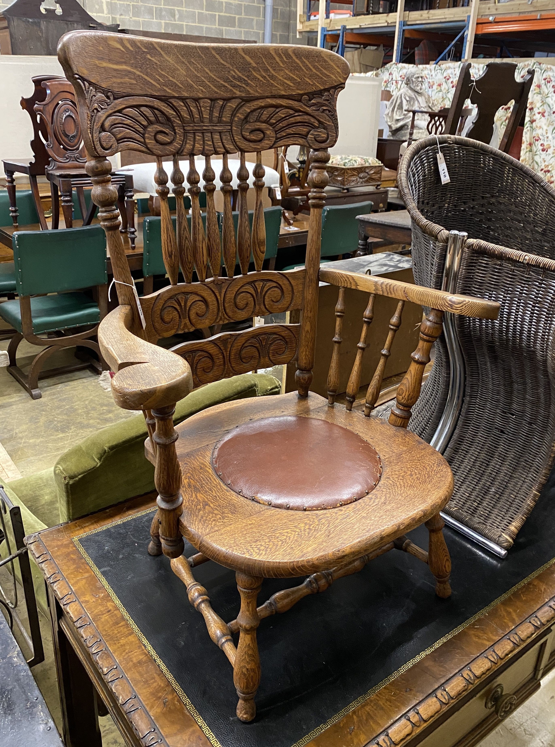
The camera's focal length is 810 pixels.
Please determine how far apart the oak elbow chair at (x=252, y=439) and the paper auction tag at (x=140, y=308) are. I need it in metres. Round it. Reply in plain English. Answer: The actual distance between the oak elbow chair at (x=252, y=439) and the paper auction tag at (x=140, y=308) is close to 0.3 m.
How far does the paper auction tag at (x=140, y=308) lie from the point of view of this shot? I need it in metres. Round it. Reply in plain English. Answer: The distance from the camera to the paper auction tag at (x=140, y=308) is 1.4 m.
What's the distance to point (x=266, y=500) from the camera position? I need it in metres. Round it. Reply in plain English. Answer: Point (x=266, y=500) is at a depth of 1.3 m.
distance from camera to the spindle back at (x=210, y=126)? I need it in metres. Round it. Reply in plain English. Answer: The estimated depth of the spindle back at (x=210, y=126) from the camera is 1.4 m.
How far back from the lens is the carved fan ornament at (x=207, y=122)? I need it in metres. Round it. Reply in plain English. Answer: The estimated depth of the carved fan ornament at (x=207, y=122) from the camera is 1.4 m.
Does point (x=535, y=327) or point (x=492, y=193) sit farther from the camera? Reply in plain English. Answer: Of the pair point (x=535, y=327) and point (x=492, y=193), the one farther out is point (x=492, y=193).
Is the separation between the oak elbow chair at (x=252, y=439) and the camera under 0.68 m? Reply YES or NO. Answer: NO
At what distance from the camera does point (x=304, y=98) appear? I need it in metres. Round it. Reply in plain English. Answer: Relative to the camera, point (x=304, y=98) sits at a depth of 1.5 m.
